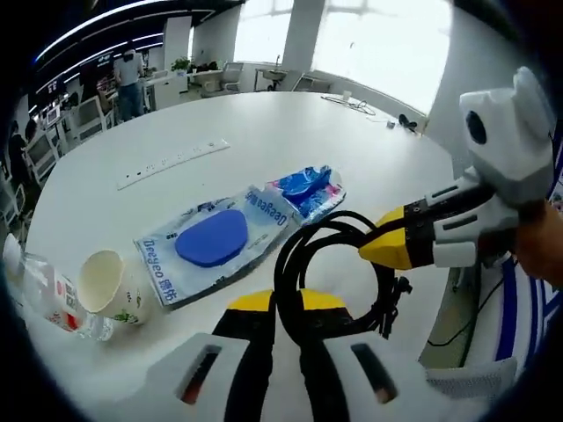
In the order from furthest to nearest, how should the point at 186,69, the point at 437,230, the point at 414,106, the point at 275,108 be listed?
the point at 186,69 → the point at 414,106 → the point at 275,108 → the point at 437,230

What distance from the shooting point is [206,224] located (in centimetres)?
25.2

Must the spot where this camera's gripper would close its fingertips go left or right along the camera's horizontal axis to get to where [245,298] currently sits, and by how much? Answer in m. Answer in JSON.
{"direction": "left", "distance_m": 0.020}

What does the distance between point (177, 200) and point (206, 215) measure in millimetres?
75

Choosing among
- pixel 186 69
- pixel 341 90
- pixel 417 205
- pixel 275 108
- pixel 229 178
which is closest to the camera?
pixel 417 205

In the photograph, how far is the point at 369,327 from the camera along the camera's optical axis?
11.3 centimetres

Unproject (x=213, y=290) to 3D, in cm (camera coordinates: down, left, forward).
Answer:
(9.9, 8.9, 19.7)

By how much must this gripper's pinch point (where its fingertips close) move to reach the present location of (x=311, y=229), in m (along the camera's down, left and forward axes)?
(-0.033, -0.024, 0.028)

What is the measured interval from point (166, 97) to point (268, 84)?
1.705 m

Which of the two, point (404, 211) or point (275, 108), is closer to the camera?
point (404, 211)

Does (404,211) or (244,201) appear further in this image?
(244,201)

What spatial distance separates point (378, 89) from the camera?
5.620 feet

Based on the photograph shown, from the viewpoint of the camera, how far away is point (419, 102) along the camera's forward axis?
1.422 m

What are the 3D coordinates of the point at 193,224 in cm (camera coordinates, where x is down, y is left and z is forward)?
(2.3, 14.0, 25.2)

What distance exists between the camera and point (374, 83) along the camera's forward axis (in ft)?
5.620

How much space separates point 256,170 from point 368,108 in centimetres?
138.1

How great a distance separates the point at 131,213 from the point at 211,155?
22.9 centimetres

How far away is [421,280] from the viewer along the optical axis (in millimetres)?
240

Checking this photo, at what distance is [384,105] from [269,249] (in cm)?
228.9

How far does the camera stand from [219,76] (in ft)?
7.961

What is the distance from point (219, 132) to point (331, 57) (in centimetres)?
250.1

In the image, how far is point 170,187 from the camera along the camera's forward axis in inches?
12.06

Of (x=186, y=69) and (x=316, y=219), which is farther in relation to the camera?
(x=186, y=69)

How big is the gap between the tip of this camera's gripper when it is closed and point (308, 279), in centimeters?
11.7

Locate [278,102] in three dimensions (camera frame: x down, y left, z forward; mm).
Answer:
(-550, 41, 843)

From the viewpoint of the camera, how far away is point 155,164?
1.148 ft

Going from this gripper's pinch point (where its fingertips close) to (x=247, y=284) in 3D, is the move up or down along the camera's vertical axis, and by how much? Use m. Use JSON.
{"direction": "down", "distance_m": 0.043}
